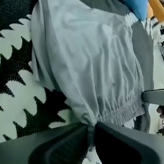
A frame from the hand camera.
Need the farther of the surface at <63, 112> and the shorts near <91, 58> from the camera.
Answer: shorts near <91, 58>
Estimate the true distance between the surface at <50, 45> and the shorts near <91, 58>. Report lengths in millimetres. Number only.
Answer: 62
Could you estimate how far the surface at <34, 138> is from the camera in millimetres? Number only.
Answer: 70
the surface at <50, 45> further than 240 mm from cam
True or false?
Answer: False.
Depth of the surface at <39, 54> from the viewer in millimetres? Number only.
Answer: 124
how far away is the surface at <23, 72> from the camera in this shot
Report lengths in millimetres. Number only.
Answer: 106
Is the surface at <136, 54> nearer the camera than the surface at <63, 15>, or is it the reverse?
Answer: surface at <63, 15>
